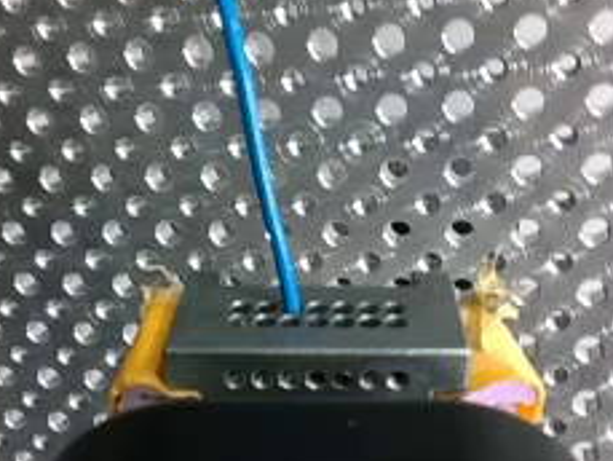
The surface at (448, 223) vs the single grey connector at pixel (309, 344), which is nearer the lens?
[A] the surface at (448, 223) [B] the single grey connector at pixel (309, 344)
B
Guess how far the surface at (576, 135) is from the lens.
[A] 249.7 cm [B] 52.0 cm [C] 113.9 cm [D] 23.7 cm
D
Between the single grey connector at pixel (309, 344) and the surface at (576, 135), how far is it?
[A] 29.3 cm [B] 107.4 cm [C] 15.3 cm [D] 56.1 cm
C
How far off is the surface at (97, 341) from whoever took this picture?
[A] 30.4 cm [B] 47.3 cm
A
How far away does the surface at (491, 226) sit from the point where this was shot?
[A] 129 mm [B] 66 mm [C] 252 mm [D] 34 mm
C
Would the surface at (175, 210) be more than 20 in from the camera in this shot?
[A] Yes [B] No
B
